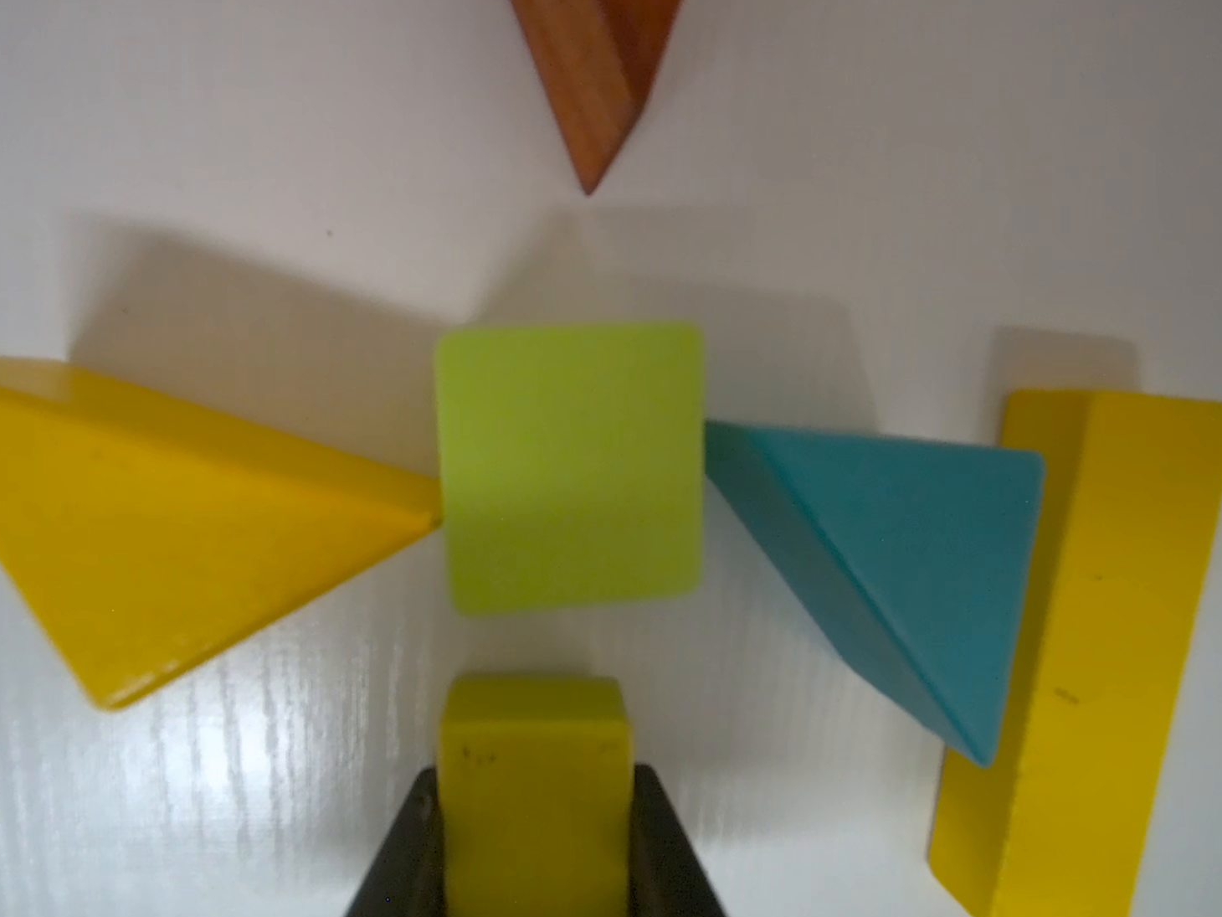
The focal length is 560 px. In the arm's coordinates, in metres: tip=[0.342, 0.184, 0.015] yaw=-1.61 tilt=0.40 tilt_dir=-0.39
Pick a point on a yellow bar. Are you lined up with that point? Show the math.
Yellow bar: at (534, 817)
Where the gripper would land: (532, 805)
Error right in the image ≈ -0.001 m
Error up in the image ≈ 0.006 m (as if seen from straight overhead; perspective puts the point's pixel below the landing spot)
Image right, in the arm's axes = (cos(yaw), sin(yaw)) = (cos(-1.61), sin(-1.61)) = (-0.039, -0.999)
Image up, in the arm's axes = (-sin(yaw), cos(yaw)) = (0.999, -0.039)
Move = error right × image right + error up × image up = -0.001 × (-0.039, -0.999) + 0.006 × (0.999, -0.039) = (0.006, 0.001) m
Target = tip + move = (0.342, 0.184) + (0.006, 0.001) = (0.348, 0.185) m
Distance to move = √(0.006² + 0.001²) = 0.006 m
Lined up (within 0.02 m)? 0.006 < 0.02, so yes
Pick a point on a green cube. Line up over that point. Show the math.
Green cube: at (569, 466)
Where the gripper would land: (532, 805)
Error right in the image ≈ 0.001 m
Error up in the image ≈ 0.055 m
Image right, in the arm's axes = (cos(yaw), sin(yaw)) = (cos(-1.61), sin(-1.61)) = (-0.039, -0.999)
Image up, in the arm's axes = (-sin(yaw), cos(yaw)) = (0.999, -0.039)
Move = error right × image right + error up × image up = 0.001 × (-0.039, -0.999) + 0.055 × (0.999, -0.039) = (0.055, -0.003) m
Target = tip + move = (0.342, 0.184) + (0.055, -0.003) = (0.397, 0.181) m
Distance to move = √(0.055² + (-0.003)²) = 0.055 m
Lined up before the move (within 0.02 m)? 0.055 ≥ 0.02, so no
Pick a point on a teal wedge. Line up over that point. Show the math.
Teal wedge: at (904, 550)
Where the gripper would land: (532, 805)
Error right in the image ≈ 0.047 m
Error up in the image ≈ 0.044 m
Image right, in the arm's axes = (cos(yaw), sin(yaw)) = (cos(-1.61), sin(-1.61)) = (-0.039, -0.999)
Image up, in the arm's axes = (-sin(yaw), cos(yaw)) = (0.999, -0.039)
Move = error right × image right + error up × image up = 0.047 × (-0.039, -0.999) + 0.044 × (0.999, -0.039) = (0.042, -0.049) m
Target = tip + move = (0.342, 0.184) + (0.042, -0.049) = (0.384, 0.135) m
Distance to move = √(0.042² + (-0.049)²) = 0.065 m
Lined up before the move (within 0.02 m)? 0.065 ≥ 0.02, so no
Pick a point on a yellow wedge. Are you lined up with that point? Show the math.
Yellow wedge: at (166, 521)
Where the gripper would land: (532, 805)
Error right in the image ≈ -0.047 m
Error up in the image ≈ 0.048 m
Image right, in the arm's axes = (cos(yaw), sin(yaw)) = (cos(-1.61), sin(-1.61)) = (-0.039, -0.999)
Image up, in the arm's axes = (-sin(yaw), cos(yaw)) = (0.999, -0.039)
Move = error right × image right + error up × image up = -0.047 × (-0.039, -0.999) + 0.048 × (0.999, -0.039) = (0.050, 0.045) m
Target = tip + move = (0.342, 0.184) + (0.050, 0.045) = (0.392, 0.229) m
Distance to move = √(0.050² + 0.045²) = 0.067 m
Lined up (within 0.02 m)? 0.067 ≥ 0.02, so no
